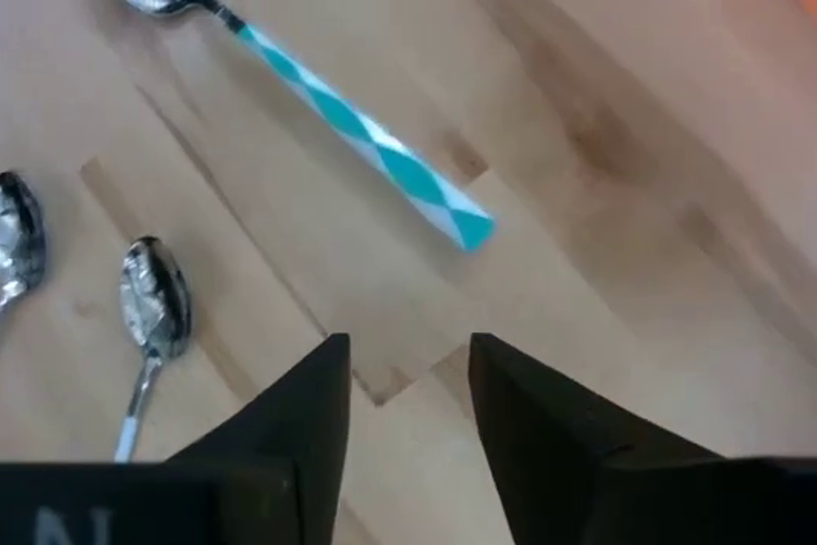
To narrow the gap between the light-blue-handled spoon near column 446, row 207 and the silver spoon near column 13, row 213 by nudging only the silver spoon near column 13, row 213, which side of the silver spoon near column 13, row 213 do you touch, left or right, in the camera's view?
Left
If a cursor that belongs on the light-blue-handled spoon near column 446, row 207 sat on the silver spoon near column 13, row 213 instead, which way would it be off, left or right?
Left
